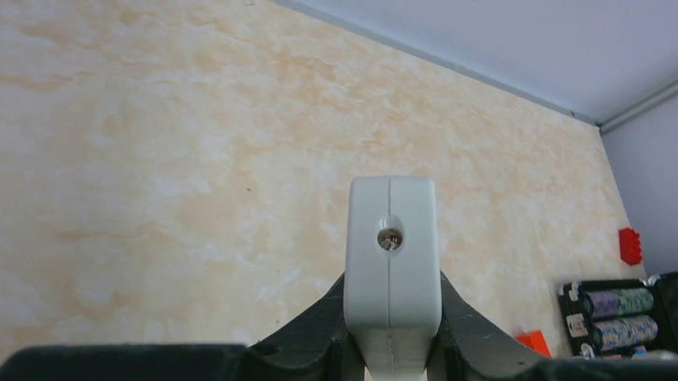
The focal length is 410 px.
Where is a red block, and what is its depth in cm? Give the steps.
Pixel: (628, 235)
Endpoints: (629, 228), (631, 265)
Span in pixels = √((631 − 629)² + (265 − 228)²) = 37 px
Physical span ≈ 6.9 cm
Depth = focal length × physical span ÷ span in pixels = 410 × 6.9 ÷ 37 = 76.5 cm
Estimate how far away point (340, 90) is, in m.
0.49
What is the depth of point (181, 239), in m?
0.34
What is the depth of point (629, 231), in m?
0.75
